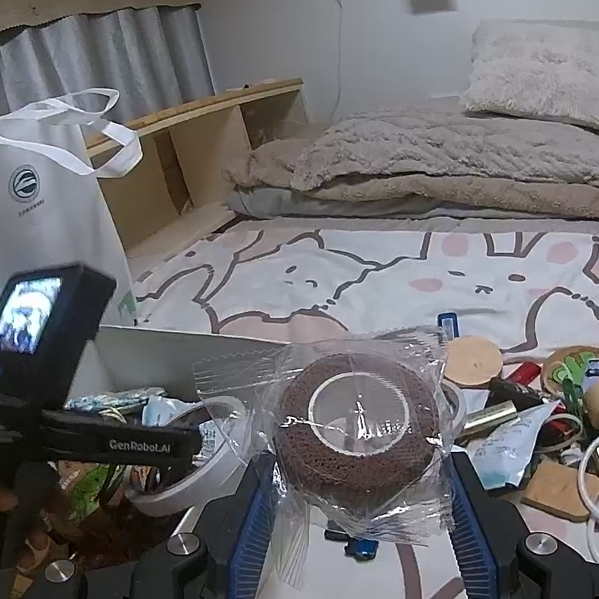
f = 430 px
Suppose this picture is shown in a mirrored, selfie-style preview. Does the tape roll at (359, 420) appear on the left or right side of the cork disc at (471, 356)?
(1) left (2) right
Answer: (2) right
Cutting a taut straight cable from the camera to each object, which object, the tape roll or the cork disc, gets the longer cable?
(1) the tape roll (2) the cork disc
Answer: (2) the cork disc
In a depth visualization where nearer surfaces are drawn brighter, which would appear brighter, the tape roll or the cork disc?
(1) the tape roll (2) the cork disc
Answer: (1) the tape roll
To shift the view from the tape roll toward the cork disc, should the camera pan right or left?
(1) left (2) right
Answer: (2) right
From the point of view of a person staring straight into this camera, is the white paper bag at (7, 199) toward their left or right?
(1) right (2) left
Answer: (1) right
